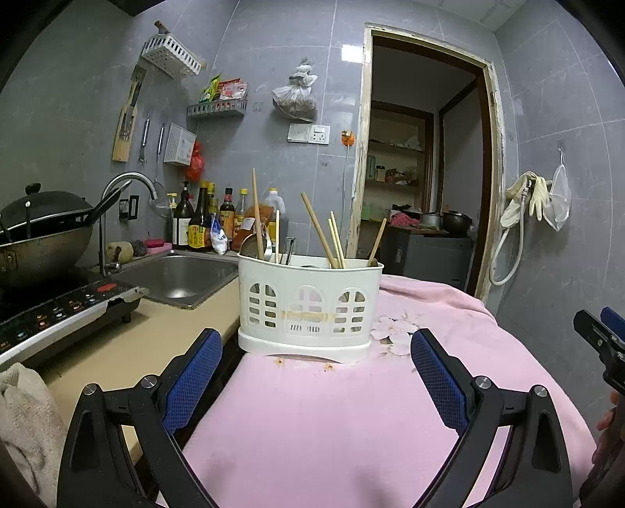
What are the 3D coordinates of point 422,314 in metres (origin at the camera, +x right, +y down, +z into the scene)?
(0.230, 0.108, 0.466)

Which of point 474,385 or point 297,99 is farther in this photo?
point 297,99

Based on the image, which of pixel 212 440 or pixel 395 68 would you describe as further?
pixel 395 68

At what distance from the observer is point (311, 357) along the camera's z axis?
11.73 inches

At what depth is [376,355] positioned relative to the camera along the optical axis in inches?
12.35

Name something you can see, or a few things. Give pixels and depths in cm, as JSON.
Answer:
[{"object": "worktop", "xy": [129, 344], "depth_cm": 23.8}, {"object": "pink flowered cloth", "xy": [332, 421], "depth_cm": 19.0}]

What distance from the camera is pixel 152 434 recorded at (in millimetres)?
42

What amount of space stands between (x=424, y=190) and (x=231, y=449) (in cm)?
237.3

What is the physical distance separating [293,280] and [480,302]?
0.49m

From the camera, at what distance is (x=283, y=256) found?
33.9 centimetres

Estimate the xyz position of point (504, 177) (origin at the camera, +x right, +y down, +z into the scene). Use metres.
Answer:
(0.945, -0.427, 0.848)

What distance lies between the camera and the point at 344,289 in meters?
0.28

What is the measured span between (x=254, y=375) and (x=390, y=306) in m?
0.34

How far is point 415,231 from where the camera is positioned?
1.33 m

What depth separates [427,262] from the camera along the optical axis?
1.34 metres

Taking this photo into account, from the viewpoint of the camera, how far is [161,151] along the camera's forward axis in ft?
2.33

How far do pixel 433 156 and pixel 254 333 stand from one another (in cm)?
232.8

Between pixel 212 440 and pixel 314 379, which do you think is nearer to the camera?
pixel 212 440
